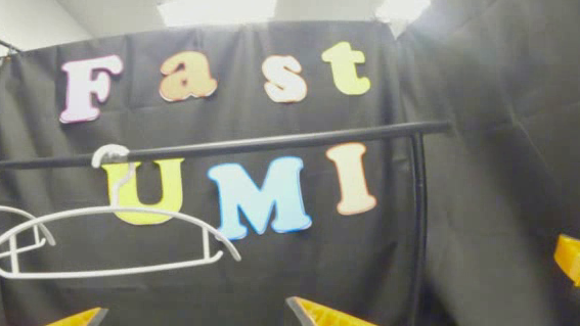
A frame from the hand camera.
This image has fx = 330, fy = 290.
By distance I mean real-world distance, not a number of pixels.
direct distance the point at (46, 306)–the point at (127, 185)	0.693 meters.
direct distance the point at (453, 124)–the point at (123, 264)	1.393 meters.
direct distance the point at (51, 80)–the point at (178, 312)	1.357 meters.
